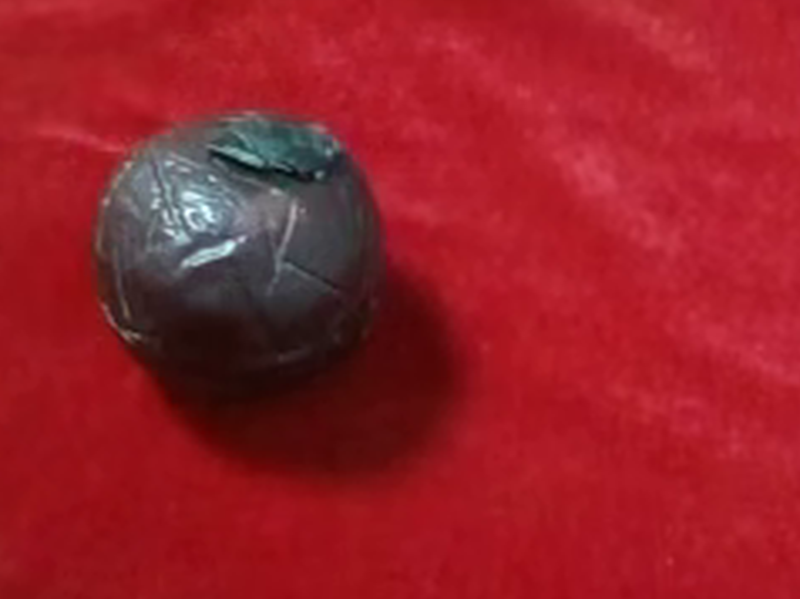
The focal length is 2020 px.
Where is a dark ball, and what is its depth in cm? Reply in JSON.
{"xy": [233, 254], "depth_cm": 39.1}
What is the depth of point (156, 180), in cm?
40.0
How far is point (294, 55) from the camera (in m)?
0.490
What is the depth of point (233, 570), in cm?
40.0
